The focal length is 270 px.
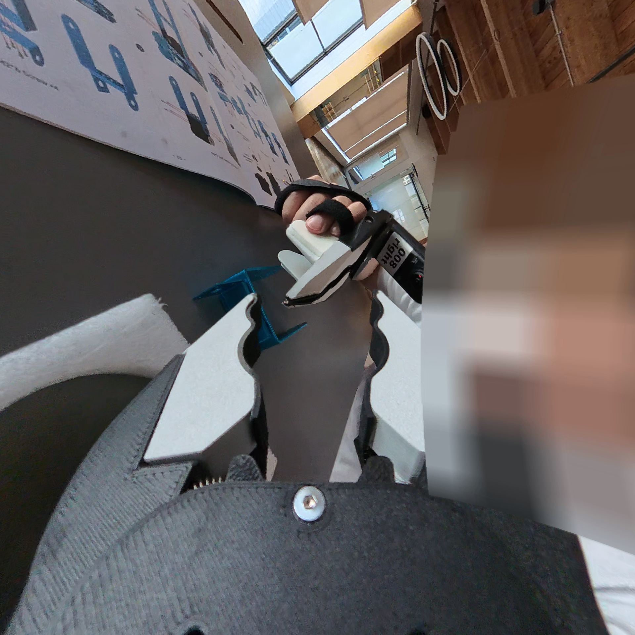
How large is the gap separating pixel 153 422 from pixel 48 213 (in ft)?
0.355

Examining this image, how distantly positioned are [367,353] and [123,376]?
368 millimetres

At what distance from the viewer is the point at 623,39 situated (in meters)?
2.331

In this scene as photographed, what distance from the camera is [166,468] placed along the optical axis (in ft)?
0.197

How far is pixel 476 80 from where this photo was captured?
4.484 meters

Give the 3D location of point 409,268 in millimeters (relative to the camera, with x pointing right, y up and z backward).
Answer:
(98, 52, -284)

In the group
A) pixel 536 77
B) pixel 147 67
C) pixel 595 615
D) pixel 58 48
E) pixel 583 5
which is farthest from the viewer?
pixel 536 77

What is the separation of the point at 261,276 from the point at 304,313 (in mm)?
83

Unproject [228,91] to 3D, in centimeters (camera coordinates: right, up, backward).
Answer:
(-10.7, 27.3, -32.4)

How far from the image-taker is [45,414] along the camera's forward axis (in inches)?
3.53

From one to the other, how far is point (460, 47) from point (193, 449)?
6.708m

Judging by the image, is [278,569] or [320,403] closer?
[278,569]

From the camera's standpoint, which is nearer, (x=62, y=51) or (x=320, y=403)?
(x=62, y=51)

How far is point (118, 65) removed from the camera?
173mm

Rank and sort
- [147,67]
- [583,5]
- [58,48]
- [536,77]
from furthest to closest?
[536,77] → [583,5] → [147,67] → [58,48]

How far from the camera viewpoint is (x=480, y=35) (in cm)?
431.7

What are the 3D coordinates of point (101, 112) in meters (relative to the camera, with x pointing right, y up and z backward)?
(-0.123, 0.117, -0.152)

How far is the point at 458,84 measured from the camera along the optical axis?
318.6 centimetres

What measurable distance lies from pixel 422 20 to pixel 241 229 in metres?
6.597

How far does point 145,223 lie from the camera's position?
15.3 cm

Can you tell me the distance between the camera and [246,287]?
178 millimetres

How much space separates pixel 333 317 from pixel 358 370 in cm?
8.3

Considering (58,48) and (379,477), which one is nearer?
(379,477)
